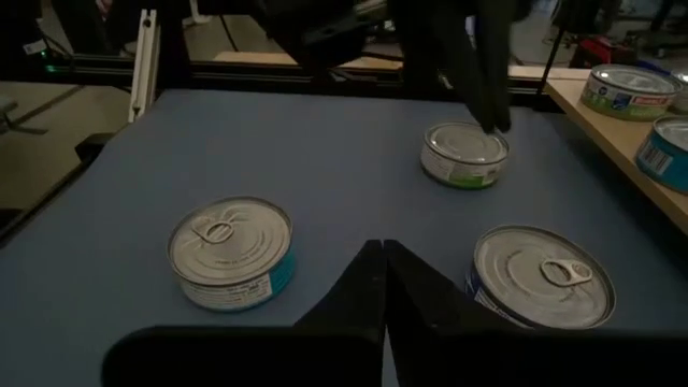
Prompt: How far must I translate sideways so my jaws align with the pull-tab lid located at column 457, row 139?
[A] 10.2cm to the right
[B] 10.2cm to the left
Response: A

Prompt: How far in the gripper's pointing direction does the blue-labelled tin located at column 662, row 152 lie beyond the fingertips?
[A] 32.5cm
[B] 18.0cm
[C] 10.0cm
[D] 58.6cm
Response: B

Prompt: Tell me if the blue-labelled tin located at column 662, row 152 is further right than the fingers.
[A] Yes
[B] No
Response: A

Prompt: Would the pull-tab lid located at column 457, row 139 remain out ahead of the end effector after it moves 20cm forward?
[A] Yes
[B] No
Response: A

